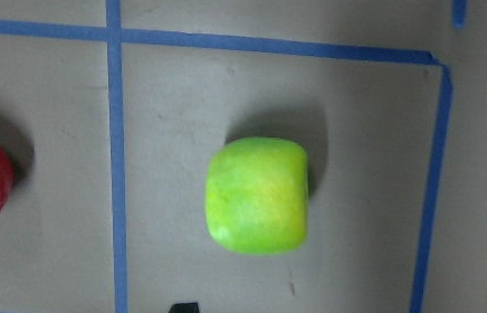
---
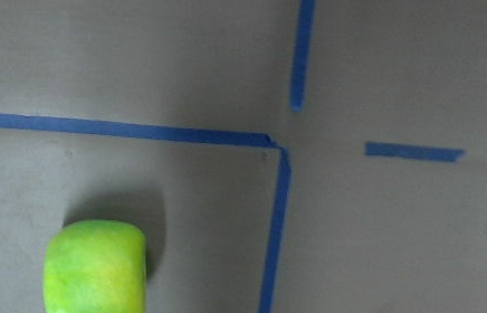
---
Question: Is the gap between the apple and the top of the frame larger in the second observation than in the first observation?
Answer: yes

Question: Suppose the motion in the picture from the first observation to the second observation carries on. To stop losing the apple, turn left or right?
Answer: left

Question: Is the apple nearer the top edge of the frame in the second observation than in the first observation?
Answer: no

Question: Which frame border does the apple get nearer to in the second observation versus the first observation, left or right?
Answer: left

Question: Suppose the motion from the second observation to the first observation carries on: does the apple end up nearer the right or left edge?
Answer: right

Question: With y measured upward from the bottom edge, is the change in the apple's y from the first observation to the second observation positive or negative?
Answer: negative

